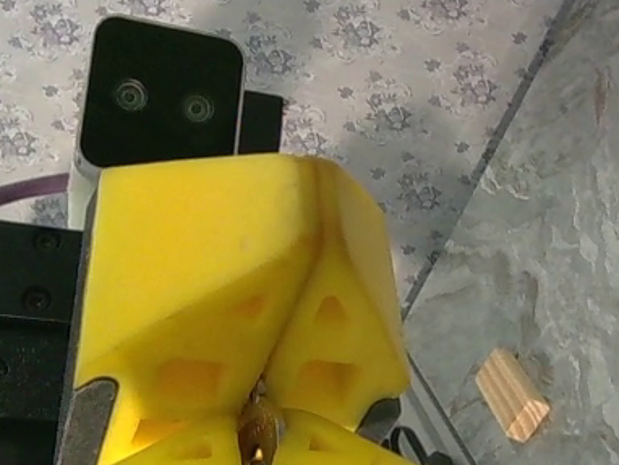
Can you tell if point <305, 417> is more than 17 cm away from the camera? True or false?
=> False.
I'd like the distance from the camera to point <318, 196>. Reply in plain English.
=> The distance from the camera to point <318, 196> is 7.9 cm.
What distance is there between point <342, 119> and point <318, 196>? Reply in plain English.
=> Measured in 3D, the distance from point <342, 119> to point <318, 196> is 55.3 cm.
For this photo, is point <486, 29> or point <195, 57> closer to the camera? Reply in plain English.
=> Of point <486, 29> and point <195, 57>, the one in front from the camera's view is point <195, 57>.
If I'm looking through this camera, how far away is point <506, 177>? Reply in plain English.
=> The z-distance from the camera to point <506, 177> is 56.0 cm.
